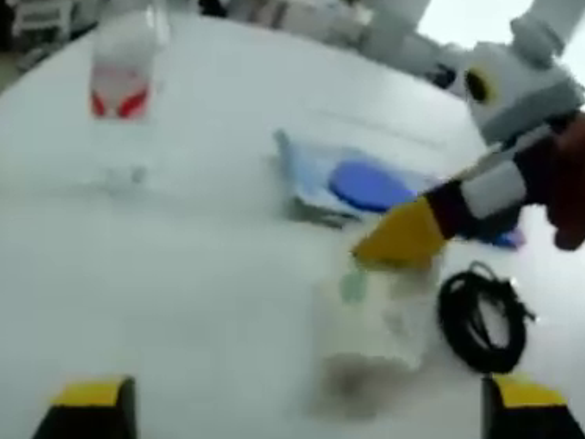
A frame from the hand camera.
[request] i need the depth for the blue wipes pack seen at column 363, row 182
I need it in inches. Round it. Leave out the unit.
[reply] 13
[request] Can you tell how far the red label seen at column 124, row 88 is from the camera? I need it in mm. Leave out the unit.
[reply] 183
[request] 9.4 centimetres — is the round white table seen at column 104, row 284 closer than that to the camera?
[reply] no
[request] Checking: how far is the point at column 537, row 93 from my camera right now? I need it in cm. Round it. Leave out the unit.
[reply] 15
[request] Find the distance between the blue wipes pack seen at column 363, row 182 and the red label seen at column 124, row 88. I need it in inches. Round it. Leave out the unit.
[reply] 9
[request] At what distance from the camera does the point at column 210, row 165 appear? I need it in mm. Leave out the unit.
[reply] 297
